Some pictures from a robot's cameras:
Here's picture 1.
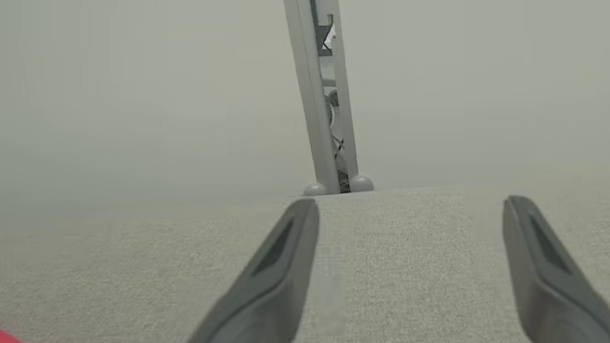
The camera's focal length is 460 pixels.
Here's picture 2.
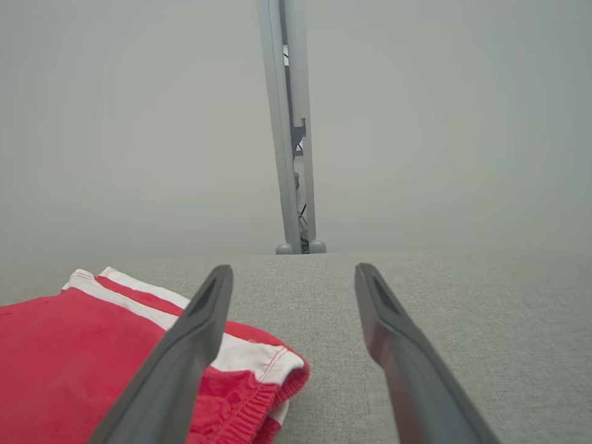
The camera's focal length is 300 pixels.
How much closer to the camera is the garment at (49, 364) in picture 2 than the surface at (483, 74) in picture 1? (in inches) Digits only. 18.2
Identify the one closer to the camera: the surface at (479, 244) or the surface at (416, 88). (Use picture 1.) surface at (479, 244)
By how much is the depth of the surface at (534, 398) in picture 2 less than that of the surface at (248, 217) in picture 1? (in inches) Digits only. 10.1
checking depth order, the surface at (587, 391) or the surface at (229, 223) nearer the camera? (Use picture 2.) surface at (587, 391)
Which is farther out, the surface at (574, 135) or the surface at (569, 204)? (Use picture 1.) surface at (574, 135)
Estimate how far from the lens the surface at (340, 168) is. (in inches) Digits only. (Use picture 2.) 25.0
